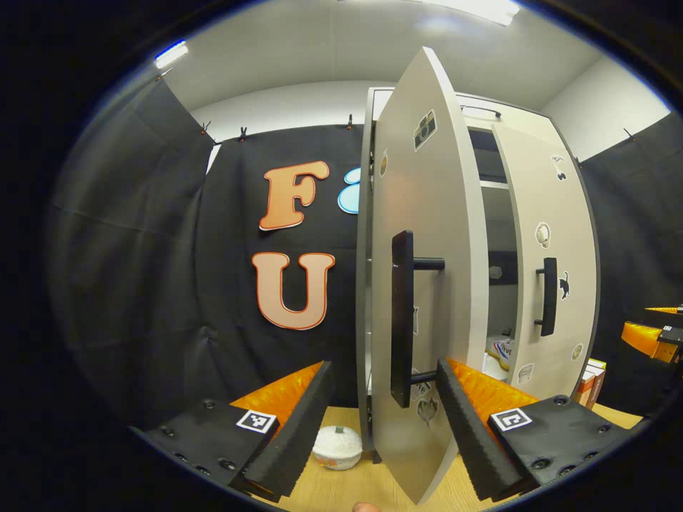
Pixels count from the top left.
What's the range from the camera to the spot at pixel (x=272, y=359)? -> Around 32.1 inches.
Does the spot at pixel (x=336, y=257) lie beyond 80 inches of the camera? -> No.
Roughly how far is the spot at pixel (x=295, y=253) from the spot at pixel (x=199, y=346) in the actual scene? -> Around 22.7 inches.
